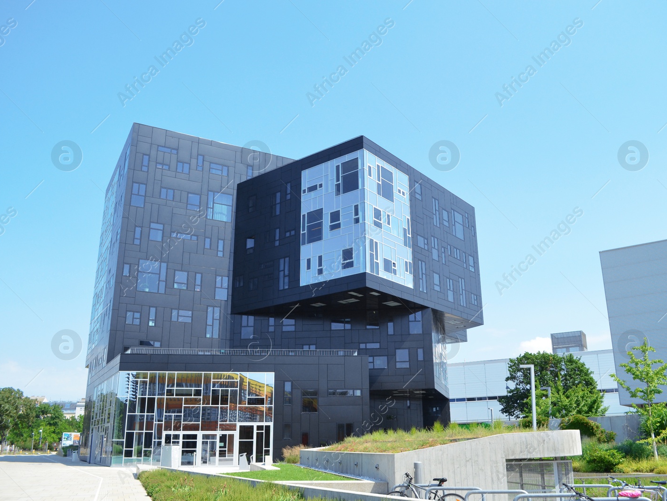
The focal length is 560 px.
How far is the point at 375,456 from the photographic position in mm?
19310

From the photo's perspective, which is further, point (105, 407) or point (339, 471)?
point (105, 407)

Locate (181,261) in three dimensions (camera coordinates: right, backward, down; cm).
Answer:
(-1324, -4930, 92)

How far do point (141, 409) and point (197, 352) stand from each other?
5.87 metres

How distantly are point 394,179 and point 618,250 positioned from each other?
84.6 feet

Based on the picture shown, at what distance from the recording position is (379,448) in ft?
69.7

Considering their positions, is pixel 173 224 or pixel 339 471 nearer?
pixel 339 471

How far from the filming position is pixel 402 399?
2076 inches

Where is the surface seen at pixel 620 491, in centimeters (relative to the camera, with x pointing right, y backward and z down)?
(696, -1346, 584)

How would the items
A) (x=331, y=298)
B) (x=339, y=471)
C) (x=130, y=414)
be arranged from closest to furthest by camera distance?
(x=339, y=471), (x=130, y=414), (x=331, y=298)

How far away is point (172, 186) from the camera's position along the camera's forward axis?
50517 millimetres

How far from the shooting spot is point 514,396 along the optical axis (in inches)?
2423

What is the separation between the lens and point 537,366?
61.0 metres

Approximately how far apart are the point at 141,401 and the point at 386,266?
20.3 metres

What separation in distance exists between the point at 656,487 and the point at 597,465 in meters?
16.6

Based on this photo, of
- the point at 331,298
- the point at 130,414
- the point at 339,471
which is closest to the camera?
the point at 339,471

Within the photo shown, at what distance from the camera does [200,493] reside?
14.4 m

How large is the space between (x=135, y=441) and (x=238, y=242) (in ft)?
66.2

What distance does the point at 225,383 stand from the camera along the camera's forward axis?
40.5 m

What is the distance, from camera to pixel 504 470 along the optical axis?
75.0 feet

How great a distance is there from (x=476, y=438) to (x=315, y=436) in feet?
68.4

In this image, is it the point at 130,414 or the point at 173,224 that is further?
the point at 173,224

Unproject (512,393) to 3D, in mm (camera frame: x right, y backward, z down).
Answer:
(19965, -62147, 15981)
